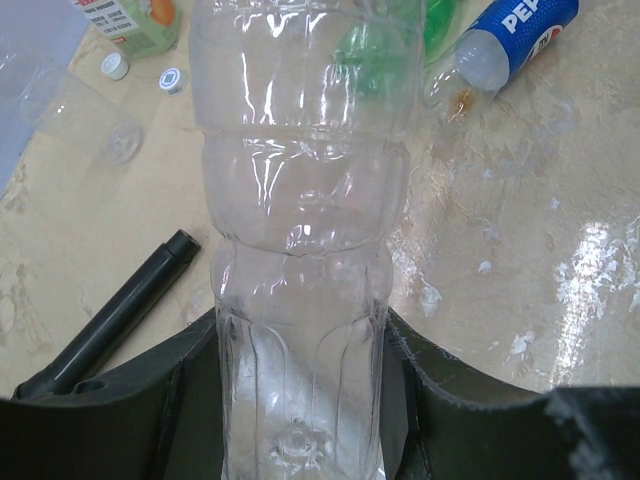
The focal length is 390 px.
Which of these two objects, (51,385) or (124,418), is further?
(51,385)

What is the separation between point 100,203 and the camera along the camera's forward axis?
0.442 meters

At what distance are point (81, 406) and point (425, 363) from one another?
6.5cm

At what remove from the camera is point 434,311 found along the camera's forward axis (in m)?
0.294

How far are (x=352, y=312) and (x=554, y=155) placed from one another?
0.280 meters

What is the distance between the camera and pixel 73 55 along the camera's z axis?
55.3 centimetres

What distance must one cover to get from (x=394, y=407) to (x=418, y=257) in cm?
21.8

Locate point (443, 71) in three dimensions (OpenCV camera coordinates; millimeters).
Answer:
(105, -154, 347)

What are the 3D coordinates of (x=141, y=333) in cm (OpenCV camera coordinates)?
(-17.8, 8.7, 37.2)

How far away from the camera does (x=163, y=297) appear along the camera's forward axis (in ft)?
1.233

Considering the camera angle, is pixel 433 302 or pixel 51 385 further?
pixel 51 385

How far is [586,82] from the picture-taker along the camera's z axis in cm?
30.8

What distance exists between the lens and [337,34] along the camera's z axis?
0.076 meters

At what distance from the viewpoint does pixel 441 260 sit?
0.997 feet

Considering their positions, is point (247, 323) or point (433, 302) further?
point (433, 302)

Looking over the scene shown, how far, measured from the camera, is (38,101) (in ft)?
1.166

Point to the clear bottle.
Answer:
(299, 200)

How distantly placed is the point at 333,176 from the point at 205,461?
0.272ft
